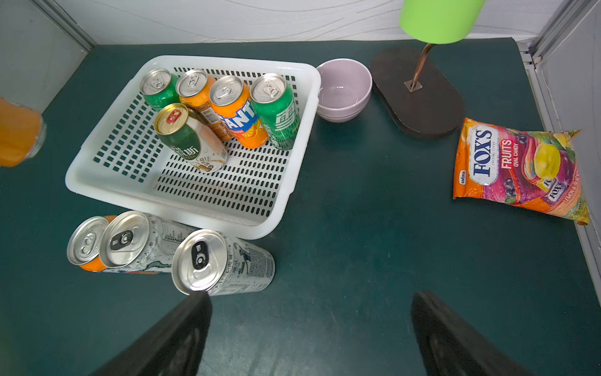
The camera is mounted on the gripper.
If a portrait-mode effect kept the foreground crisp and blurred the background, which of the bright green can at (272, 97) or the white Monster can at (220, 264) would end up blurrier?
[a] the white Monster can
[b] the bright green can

b

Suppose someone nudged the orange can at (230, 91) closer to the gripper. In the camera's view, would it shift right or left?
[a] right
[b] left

a

